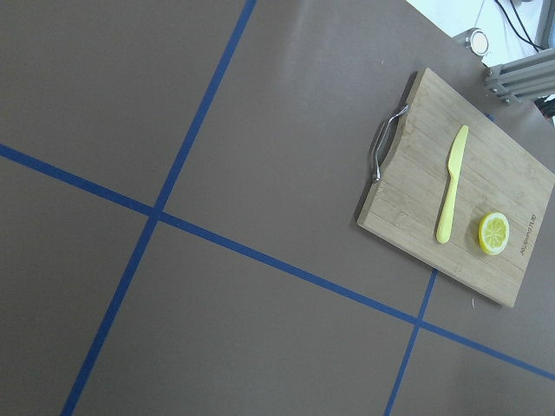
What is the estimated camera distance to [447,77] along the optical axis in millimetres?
589

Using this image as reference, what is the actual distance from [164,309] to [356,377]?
0.912 ft

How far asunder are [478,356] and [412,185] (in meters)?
0.310

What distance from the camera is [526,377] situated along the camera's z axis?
690 mm

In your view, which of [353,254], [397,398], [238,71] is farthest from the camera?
[397,398]

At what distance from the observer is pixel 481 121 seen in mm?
602

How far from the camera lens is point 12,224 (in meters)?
0.372

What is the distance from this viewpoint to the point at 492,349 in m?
0.651

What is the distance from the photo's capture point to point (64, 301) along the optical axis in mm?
392

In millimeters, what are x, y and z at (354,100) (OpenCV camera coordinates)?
(99, -143, 524)

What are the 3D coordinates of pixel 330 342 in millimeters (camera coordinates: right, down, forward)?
(68, 171, 522)

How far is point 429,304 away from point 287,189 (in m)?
0.285

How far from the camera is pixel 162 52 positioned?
42.3 cm

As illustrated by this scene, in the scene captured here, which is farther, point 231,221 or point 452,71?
point 452,71

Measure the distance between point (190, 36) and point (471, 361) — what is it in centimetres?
61.4

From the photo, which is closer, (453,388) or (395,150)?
(395,150)

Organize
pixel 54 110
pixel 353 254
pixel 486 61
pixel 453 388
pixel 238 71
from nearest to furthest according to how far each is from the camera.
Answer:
pixel 54 110, pixel 238 71, pixel 353 254, pixel 453 388, pixel 486 61

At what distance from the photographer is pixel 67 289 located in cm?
39.2

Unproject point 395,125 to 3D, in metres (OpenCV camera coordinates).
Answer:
(0.161, -0.116, 0.549)

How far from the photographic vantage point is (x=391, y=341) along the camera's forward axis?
1.848 ft

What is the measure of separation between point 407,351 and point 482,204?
246 mm

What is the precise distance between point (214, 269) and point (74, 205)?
15.8 centimetres

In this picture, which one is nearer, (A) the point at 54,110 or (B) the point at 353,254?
(A) the point at 54,110
